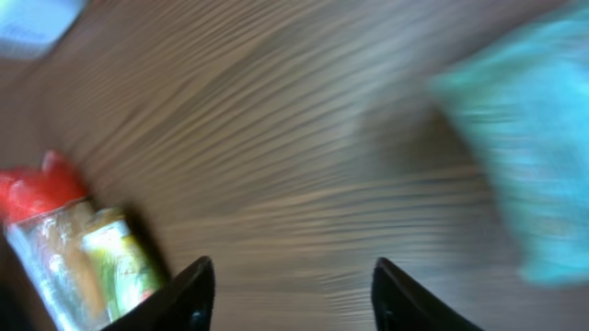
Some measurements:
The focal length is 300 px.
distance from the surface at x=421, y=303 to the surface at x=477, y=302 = 19 centimeters
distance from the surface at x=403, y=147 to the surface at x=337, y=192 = 6 centimeters
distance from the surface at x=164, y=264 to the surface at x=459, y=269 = 29 centimeters
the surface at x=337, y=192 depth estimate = 23 centimeters
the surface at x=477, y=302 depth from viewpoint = 21 centimeters
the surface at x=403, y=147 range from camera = 20 centimeters
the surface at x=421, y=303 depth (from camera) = 6 centimeters
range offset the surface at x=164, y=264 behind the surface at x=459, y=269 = 12 centimeters
